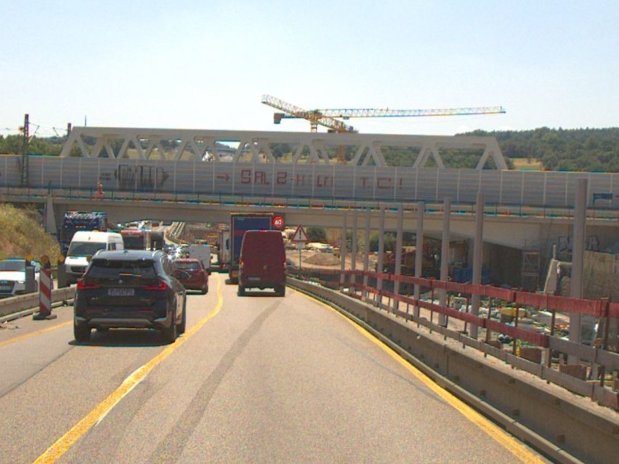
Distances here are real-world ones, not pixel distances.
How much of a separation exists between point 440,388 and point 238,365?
367 cm

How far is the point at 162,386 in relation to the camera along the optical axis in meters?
13.2

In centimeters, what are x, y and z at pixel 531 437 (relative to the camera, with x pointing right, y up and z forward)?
(191, -170, 979)

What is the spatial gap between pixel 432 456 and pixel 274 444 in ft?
4.31

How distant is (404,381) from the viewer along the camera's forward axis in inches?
566

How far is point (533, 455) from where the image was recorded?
9.05m

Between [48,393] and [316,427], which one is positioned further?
[48,393]

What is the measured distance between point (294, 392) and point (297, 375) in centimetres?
193

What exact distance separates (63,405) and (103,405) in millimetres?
410

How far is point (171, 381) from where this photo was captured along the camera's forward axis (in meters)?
13.8

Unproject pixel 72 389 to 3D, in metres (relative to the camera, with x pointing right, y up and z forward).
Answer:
(-2.67, -1.70, 12.62)

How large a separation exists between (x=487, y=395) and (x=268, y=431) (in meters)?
2.91

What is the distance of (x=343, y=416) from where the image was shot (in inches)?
435

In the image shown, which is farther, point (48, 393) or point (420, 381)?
point (420, 381)

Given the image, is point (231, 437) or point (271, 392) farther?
point (271, 392)

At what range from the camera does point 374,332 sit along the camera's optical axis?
932 inches

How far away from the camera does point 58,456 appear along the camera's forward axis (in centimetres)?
847

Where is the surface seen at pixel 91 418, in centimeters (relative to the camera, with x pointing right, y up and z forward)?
(-205, -168, 1055)

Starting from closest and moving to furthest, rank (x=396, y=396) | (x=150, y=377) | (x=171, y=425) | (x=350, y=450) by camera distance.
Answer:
1. (x=350, y=450)
2. (x=171, y=425)
3. (x=396, y=396)
4. (x=150, y=377)

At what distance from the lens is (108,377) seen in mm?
13998

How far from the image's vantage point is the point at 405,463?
8.49 metres

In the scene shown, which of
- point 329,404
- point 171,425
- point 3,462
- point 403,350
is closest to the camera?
point 3,462

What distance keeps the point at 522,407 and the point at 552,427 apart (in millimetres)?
901
